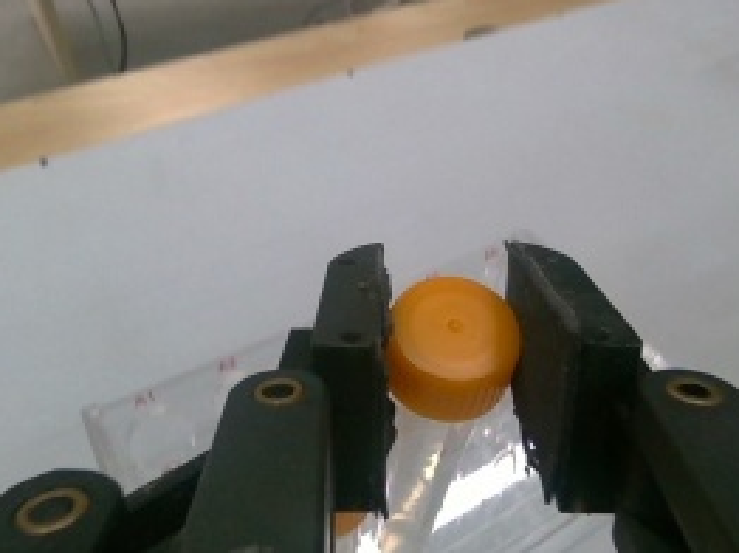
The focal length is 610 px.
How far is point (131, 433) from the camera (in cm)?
23.7
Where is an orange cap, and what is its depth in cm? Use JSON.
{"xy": [455, 334], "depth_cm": 9.2}
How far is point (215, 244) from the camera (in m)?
0.31
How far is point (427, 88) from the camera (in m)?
0.41
